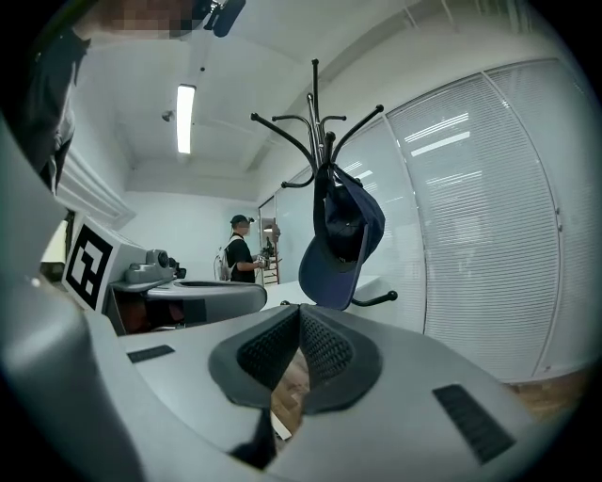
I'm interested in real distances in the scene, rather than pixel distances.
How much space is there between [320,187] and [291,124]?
2.696 meters

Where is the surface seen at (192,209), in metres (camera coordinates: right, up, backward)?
(-2.338, 0.612, -2.579)

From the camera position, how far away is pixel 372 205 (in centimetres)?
24.1

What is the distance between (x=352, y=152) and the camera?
1345mm

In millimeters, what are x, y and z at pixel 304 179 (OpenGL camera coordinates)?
(40, 877, -2031)

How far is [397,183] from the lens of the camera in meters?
1.031

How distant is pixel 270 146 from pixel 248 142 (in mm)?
451

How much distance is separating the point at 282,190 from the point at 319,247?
7.806 feet

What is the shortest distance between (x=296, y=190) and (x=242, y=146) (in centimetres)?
168.7

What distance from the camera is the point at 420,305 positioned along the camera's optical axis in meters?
0.887

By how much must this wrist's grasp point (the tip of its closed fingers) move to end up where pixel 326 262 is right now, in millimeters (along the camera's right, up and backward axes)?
(59, 3, -181)

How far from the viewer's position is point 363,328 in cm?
6.7

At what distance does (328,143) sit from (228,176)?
140.26 inches

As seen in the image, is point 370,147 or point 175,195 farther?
point 175,195

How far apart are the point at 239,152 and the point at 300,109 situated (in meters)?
1.596

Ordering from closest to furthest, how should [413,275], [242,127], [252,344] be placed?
[252,344]
[413,275]
[242,127]

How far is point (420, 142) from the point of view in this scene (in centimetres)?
81.8

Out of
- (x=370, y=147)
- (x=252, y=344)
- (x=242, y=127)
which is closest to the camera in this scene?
(x=252, y=344)

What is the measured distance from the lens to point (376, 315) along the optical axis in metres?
1.190

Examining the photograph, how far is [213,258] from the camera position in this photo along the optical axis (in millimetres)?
2800

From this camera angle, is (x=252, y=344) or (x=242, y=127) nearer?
(x=252, y=344)

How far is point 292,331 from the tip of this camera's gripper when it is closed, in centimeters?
2.2

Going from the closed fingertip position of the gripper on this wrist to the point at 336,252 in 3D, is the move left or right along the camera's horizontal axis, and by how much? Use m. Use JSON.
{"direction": "right", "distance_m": 0.081}

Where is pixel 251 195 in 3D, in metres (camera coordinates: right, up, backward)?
(-1.263, 1.080, -3.403)

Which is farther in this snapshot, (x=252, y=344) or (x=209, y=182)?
(x=209, y=182)

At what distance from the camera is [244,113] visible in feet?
5.758

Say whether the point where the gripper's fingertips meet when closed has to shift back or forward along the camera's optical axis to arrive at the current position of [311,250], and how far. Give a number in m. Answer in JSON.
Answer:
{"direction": "forward", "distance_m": 0.187}
